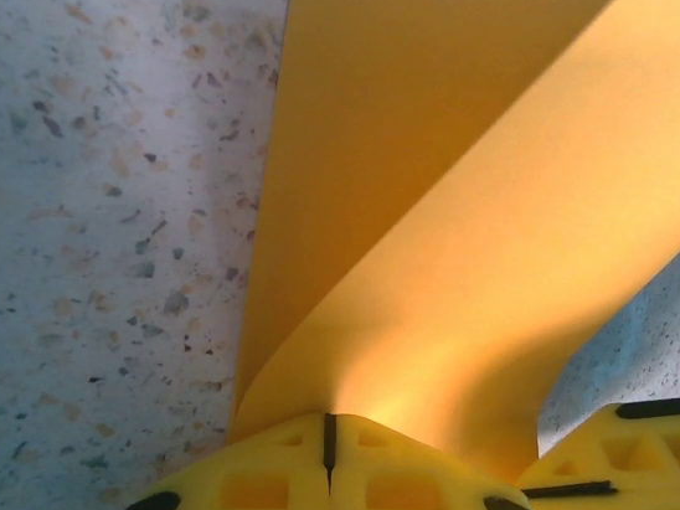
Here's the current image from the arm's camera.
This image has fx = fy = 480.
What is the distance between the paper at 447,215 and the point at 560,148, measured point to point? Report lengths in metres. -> 0.033
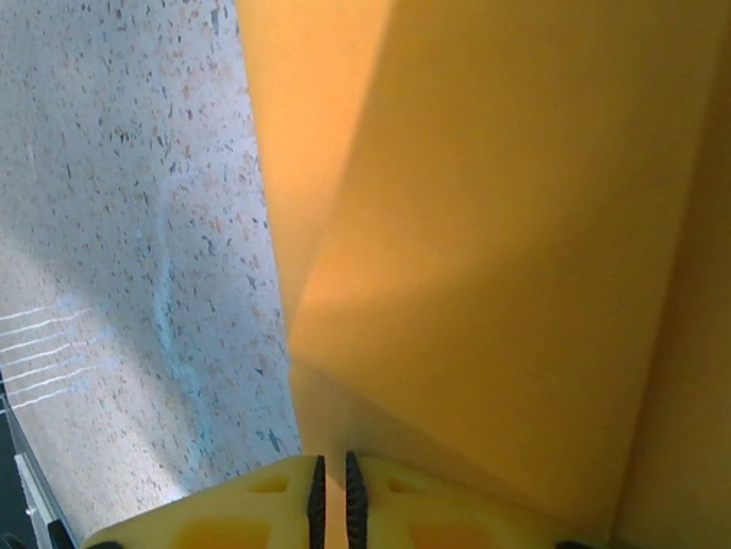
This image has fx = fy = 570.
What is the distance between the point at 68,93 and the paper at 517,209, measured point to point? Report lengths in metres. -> 0.171
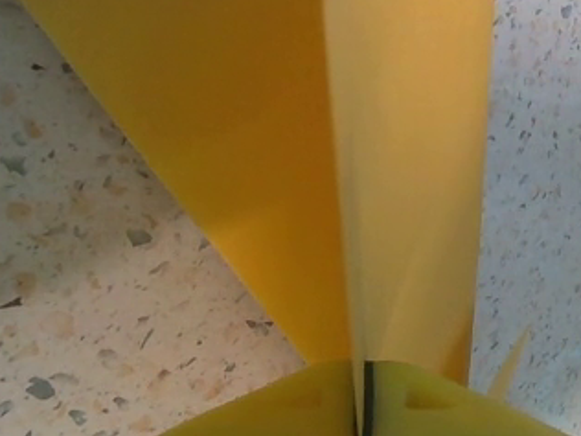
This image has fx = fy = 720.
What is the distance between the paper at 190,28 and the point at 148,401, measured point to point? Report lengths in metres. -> 0.066
